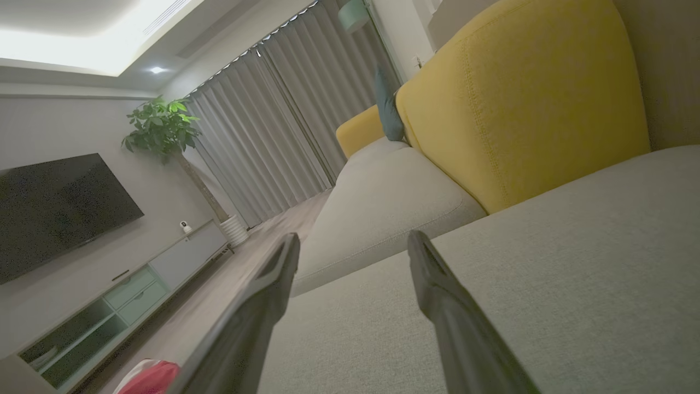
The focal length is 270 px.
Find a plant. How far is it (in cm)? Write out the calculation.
Location: (164, 126)
Edges: (128, 114), (193, 139)
Span in pixels = √((193 - 128)² + (139 - 114)²) = 70 px
True span ≈ 75.4 cm
Depth = focal length × true span / span in pixels = 270 × 75.4 / 70 = 290.8 cm
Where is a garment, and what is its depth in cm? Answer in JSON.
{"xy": [153, 377], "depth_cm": 39.0}
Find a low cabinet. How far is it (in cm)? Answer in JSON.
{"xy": [110, 306], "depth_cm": 185.6}
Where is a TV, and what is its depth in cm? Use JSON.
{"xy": [55, 208], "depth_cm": 199.0}
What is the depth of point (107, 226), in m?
2.294
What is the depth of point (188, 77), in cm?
354.5
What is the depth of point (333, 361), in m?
0.321
